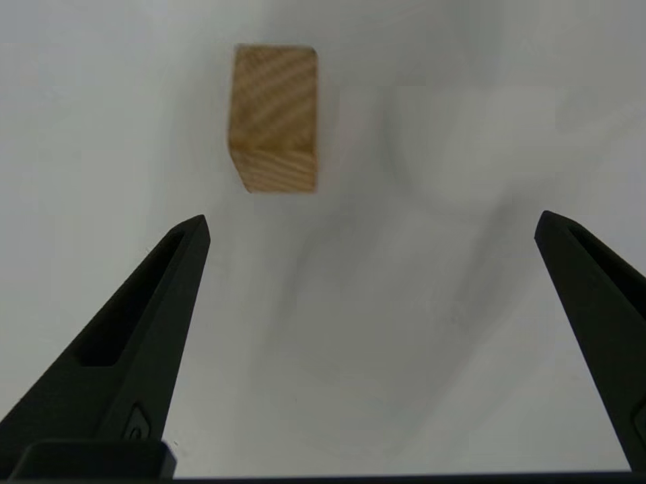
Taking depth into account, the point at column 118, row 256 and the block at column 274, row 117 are 94 millimetres apart.
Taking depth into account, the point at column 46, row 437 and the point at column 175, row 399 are 168 millimetres apart.
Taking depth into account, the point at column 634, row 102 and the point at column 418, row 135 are 73 millimetres apart.
